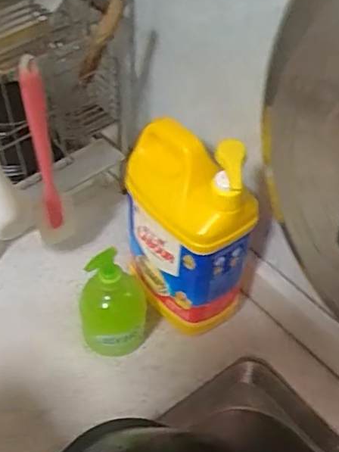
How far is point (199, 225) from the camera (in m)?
0.58
